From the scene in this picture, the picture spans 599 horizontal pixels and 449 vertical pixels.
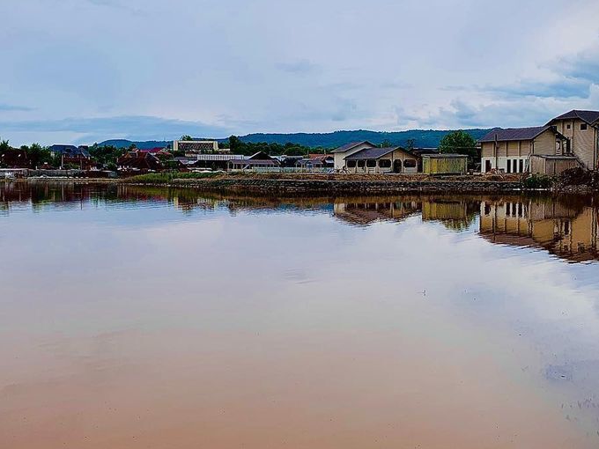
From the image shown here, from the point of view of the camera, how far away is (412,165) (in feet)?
184

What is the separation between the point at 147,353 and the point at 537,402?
4747 mm

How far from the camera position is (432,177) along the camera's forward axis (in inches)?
1867

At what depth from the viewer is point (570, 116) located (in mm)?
46423

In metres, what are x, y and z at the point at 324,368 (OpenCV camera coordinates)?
(0.30, 1.76, 7.67)

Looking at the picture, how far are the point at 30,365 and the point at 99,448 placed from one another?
2.57m

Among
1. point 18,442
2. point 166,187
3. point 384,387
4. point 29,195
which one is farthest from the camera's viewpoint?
point 166,187

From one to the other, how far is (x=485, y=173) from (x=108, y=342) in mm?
43408

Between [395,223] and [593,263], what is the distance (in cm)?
1027

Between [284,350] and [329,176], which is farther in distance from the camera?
[329,176]

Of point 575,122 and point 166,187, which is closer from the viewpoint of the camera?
point 575,122

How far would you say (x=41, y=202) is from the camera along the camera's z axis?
35.7 m

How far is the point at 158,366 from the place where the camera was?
767 centimetres

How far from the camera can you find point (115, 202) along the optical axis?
1441 inches

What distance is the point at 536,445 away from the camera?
5.76 meters

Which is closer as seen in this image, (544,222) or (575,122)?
(544,222)

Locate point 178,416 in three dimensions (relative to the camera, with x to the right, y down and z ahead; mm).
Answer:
(-1219, 1932, 6251)

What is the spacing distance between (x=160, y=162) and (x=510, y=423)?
247ft

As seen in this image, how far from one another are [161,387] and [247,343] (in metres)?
1.81

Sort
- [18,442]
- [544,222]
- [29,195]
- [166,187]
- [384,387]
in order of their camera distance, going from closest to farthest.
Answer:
[18,442] → [384,387] → [544,222] → [29,195] → [166,187]

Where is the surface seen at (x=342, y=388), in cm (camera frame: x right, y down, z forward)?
(48, 184, 704)

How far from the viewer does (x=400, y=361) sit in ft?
26.1

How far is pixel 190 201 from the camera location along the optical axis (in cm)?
3873
